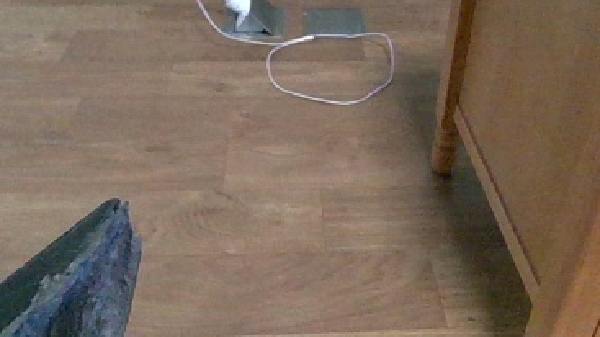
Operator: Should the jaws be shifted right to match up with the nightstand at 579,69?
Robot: Yes
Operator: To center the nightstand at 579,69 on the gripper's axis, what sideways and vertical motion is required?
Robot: Right 17.4 cm / down 15.5 cm
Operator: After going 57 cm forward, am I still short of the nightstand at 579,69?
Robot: No
